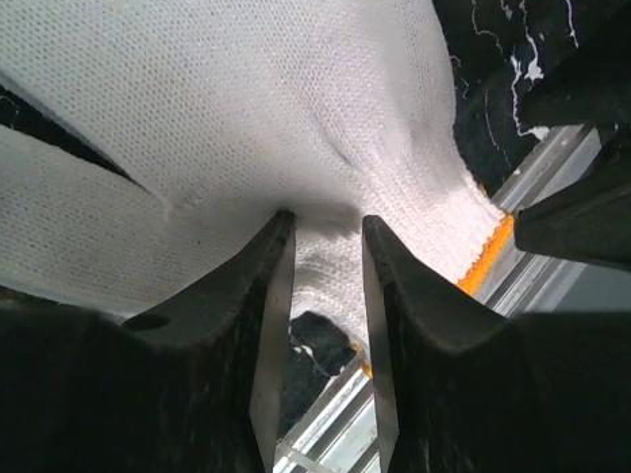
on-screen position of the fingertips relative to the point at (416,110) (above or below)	below
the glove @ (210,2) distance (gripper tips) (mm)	67
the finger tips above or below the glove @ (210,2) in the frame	below
